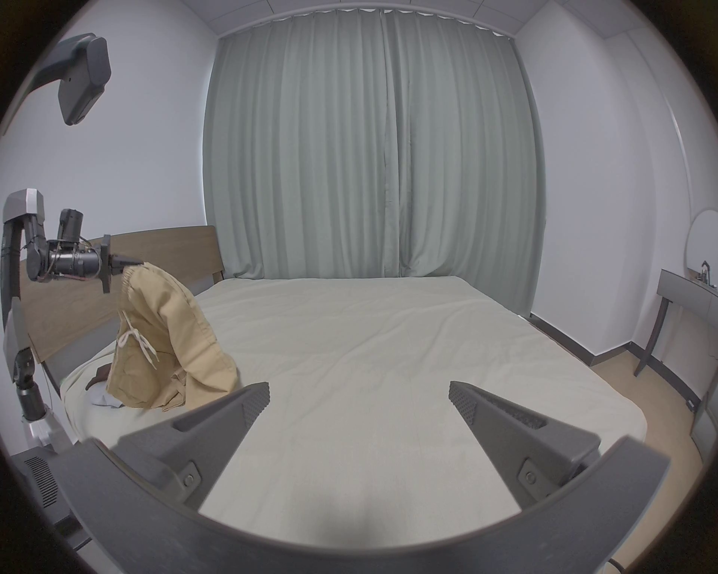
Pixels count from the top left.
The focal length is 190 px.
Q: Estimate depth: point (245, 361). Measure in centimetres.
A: 53.6 cm
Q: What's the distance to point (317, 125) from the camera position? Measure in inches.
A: 44.8 in
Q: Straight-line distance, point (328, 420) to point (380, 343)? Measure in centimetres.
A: 31.9 cm
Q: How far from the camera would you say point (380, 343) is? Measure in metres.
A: 0.629 m
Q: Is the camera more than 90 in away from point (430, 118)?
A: no
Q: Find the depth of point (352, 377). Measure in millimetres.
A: 477 mm
